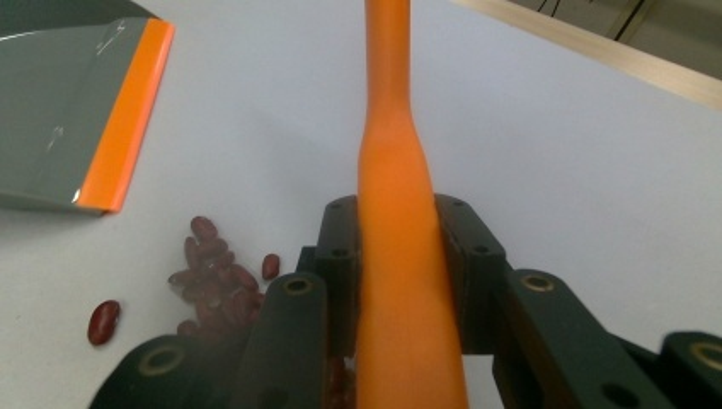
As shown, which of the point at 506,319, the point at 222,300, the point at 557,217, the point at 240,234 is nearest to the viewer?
the point at 506,319

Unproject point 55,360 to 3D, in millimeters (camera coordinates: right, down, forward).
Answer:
(-109, 56, 132)

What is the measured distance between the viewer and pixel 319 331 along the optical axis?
58mm

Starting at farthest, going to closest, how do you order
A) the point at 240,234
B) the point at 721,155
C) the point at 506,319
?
1. the point at 721,155
2. the point at 240,234
3. the point at 506,319

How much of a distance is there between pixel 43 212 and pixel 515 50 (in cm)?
32.3

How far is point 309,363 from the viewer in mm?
51

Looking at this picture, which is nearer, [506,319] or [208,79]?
[506,319]

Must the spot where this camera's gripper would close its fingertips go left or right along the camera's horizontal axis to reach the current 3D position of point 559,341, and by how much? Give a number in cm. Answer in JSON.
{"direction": "right", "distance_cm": 2.0}

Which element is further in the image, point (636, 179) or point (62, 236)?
point (636, 179)

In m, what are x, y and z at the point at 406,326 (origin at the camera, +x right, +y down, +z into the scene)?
(0.009, 0.025, 0.074)

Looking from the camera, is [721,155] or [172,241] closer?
[172,241]

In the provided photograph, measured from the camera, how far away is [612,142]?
0.765ft

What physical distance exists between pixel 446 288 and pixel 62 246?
0.167 metres

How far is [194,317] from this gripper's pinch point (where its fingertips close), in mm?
89

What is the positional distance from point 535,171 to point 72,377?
232mm

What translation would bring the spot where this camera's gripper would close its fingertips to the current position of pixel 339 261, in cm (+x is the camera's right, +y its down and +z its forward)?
(-1.3, 0.5, -3.6)

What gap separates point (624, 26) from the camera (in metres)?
1.149

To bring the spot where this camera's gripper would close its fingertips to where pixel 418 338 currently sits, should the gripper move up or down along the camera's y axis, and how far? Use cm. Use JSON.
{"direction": "down", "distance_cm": 2.0}

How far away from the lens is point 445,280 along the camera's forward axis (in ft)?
0.272

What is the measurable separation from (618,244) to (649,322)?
0.040 m

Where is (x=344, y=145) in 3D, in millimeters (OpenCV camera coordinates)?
(-9, -33, 211)

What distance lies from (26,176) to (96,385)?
117mm

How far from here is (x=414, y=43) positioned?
28.7cm

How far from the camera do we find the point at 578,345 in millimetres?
53

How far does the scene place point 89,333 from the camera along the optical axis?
0.445 feet

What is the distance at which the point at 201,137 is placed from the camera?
206mm

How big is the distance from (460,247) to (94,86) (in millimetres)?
247
